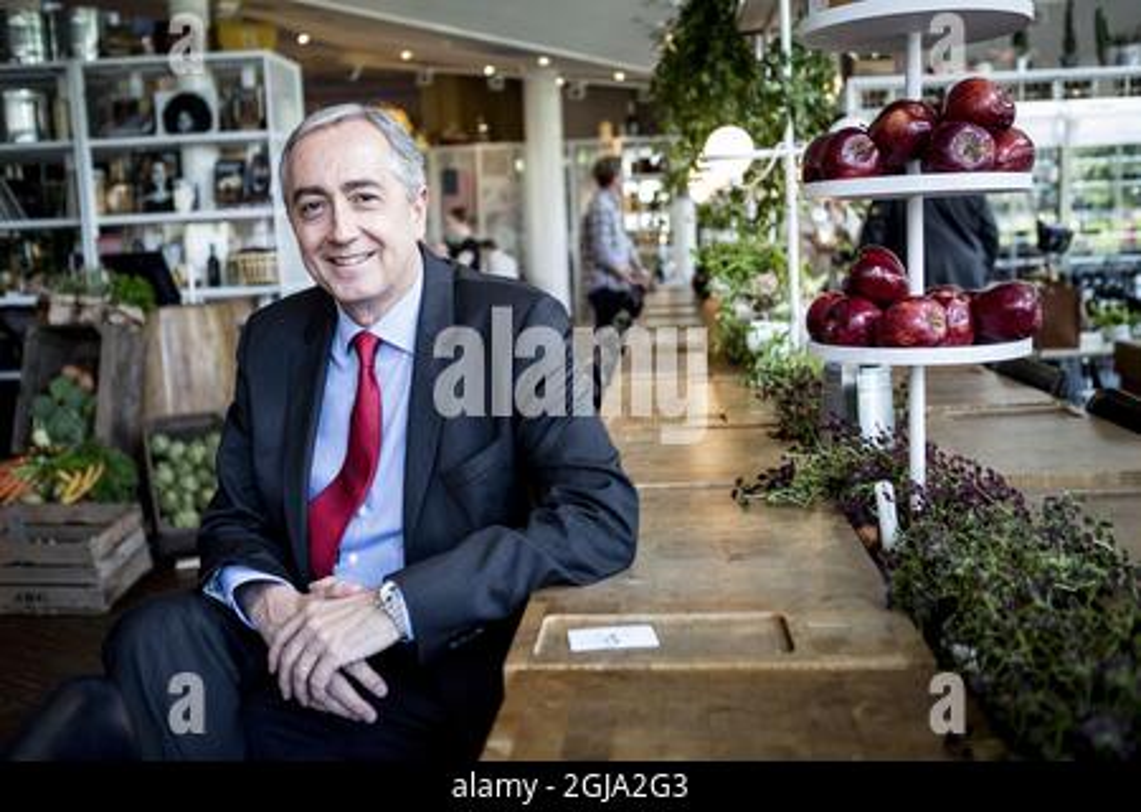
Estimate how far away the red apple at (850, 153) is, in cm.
188.6
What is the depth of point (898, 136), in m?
1.874
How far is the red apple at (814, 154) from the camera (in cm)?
200.3
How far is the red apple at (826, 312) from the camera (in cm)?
199.8
